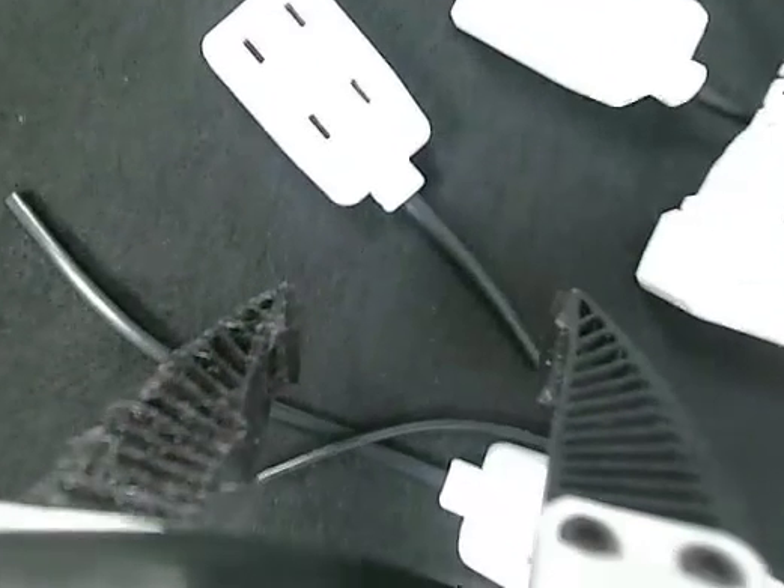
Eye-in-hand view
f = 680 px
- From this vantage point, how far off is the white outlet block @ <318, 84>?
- 14.8 centimeters.
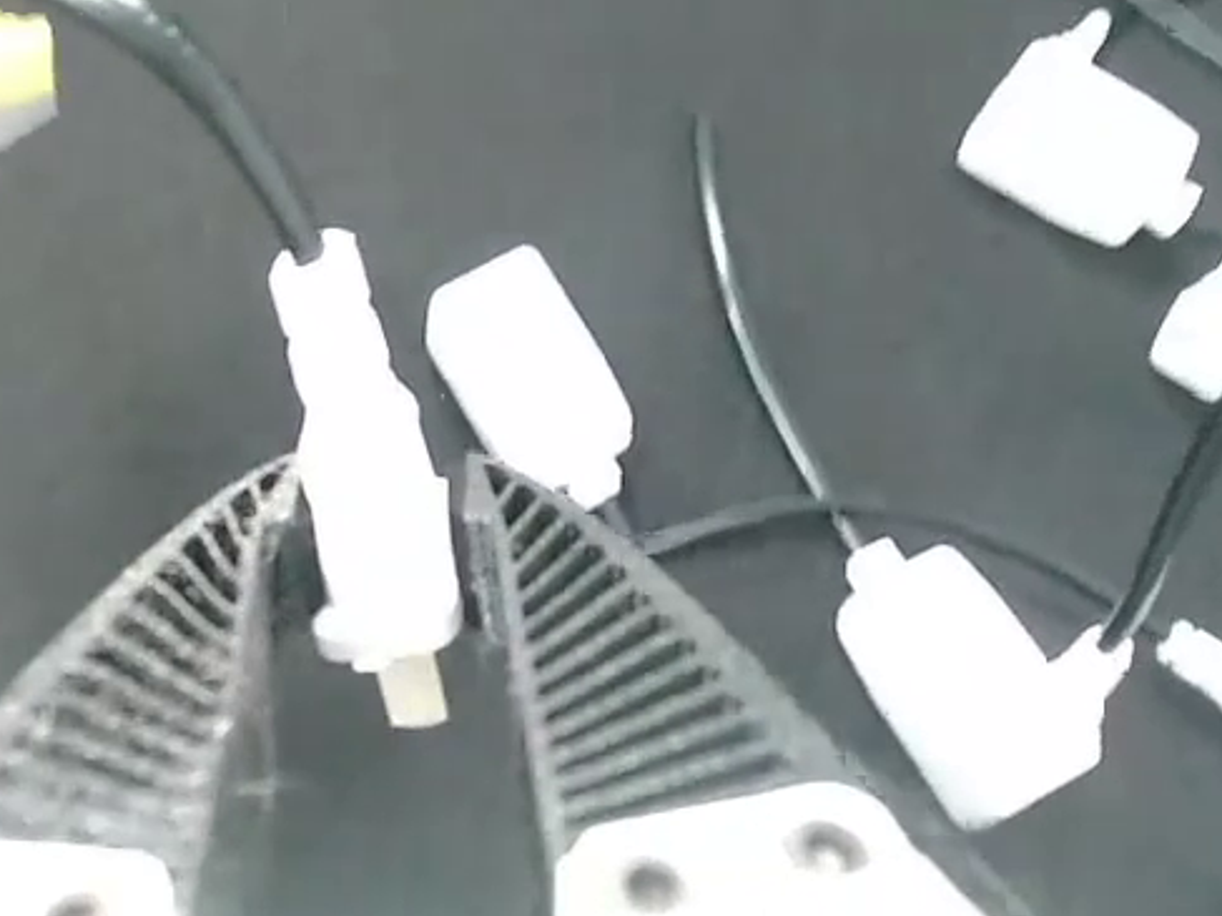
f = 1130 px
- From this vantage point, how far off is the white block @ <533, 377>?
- 24.7 centimeters.
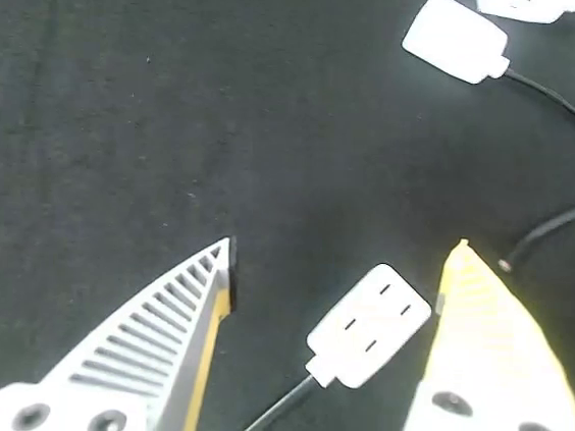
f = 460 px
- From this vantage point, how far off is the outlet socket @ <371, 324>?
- 22.8 centimeters.
